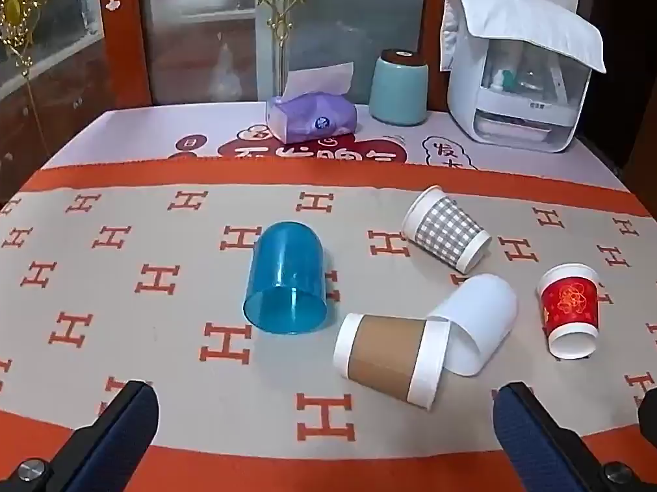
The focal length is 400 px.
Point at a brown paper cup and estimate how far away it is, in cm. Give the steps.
Location: (389, 355)
Opposite edges: (337, 340), (442, 366)
Size in the image = √((442 − 337)² + (366 − 340)²) = 108 px
Physical size ≈ 8.3 cm
Distance = focal length × physical size ÷ size in the image = 400 × 8.3 ÷ 108 = 30.7 cm
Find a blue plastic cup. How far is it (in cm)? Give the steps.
Location: (277, 305)
Opposite edges: (284, 221), (284, 333)
Size in the image = 333 − 221 = 112 px
Physical size ≈ 11.0 cm
Distance = focal length × physical size ÷ size in the image = 400 × 11.0 ÷ 112 = 39.3 cm
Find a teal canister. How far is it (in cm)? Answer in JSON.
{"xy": [400, 74], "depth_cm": 65.4}
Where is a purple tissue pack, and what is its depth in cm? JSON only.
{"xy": [303, 118], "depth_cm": 62.7}
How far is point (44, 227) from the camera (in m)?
0.475
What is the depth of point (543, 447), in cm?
7.9
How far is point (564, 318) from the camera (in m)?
0.332
